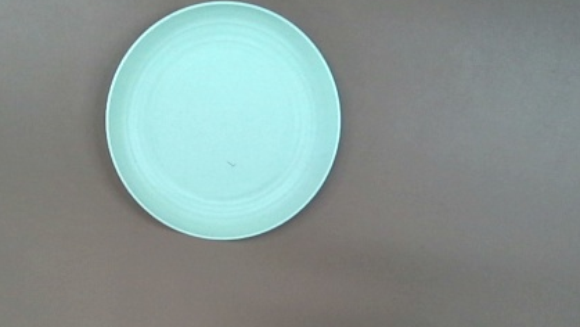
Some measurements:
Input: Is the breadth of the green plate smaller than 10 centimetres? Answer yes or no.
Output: no
